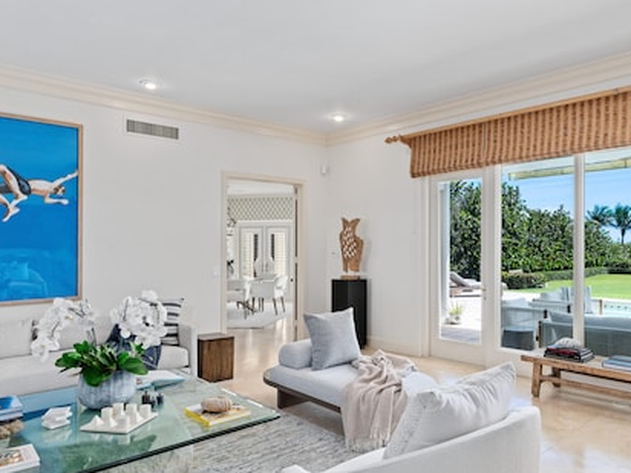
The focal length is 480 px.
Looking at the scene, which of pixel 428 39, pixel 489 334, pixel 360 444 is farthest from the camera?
pixel 489 334

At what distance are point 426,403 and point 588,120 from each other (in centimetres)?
369

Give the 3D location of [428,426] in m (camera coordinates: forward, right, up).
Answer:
(1.49, 0.36, -0.61)

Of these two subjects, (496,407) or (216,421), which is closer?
(496,407)

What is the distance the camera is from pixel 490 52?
393 centimetres

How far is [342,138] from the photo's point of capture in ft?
21.6

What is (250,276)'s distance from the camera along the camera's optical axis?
12.5 metres

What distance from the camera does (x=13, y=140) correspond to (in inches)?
181

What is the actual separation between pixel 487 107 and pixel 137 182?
148 inches

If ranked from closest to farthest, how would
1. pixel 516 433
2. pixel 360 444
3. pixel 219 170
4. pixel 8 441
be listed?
pixel 516 433, pixel 8 441, pixel 360 444, pixel 219 170

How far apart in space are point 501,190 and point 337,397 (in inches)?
116

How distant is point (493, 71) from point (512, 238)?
1687mm

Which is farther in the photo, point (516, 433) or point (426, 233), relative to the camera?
point (426, 233)

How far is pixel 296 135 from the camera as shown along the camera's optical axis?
654 centimetres

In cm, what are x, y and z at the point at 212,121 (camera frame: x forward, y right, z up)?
(583, -118, 133)

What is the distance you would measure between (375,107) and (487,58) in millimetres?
1690

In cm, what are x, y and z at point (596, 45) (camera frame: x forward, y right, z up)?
(371, 224, 152)

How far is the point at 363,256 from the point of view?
6301mm

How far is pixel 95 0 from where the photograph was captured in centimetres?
332

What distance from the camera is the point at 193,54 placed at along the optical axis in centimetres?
416

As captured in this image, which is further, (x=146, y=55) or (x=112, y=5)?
(x=146, y=55)

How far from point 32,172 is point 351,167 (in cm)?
356

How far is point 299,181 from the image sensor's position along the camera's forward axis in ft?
21.6
